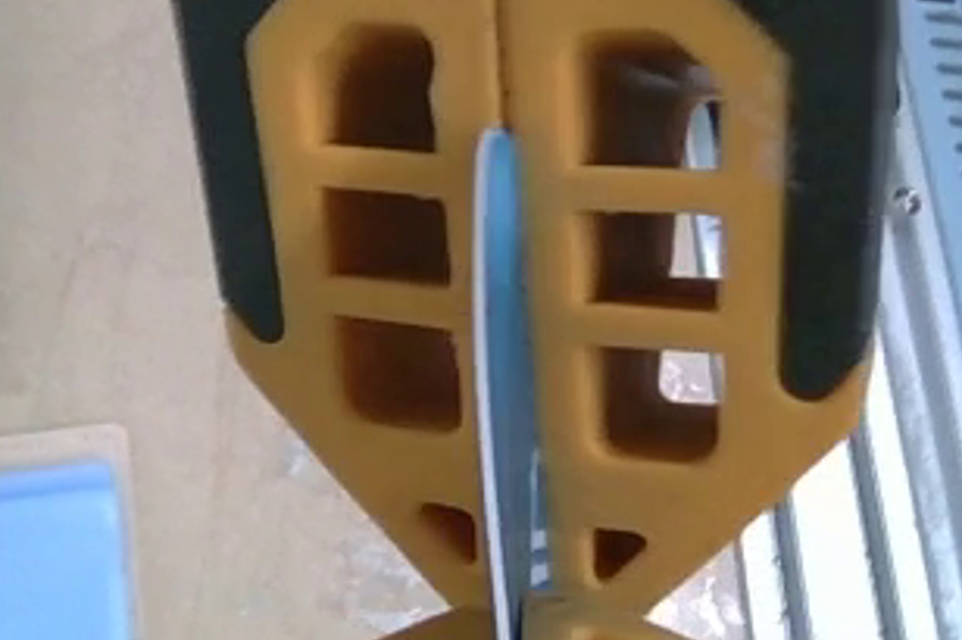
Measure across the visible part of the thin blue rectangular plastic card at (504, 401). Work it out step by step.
Real size ≈ 3.5 cm
Endpoints: (486, 132), (521, 631)
Apparent size = √((521 - 486)² + (631 - 132)²) = 500 px
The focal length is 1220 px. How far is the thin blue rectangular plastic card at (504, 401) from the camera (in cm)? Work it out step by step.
Depth = focal length · real size / apparent size = 1220 · 3.5 / 500 = 8.5 cm
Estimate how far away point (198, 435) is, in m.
0.340
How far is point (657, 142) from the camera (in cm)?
10.1
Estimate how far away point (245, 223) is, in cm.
9.7
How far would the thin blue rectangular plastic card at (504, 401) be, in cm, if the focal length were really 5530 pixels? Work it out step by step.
Depth = focal length · real size / apparent size = 5530 · 3.5 / 500 = 38.7 cm
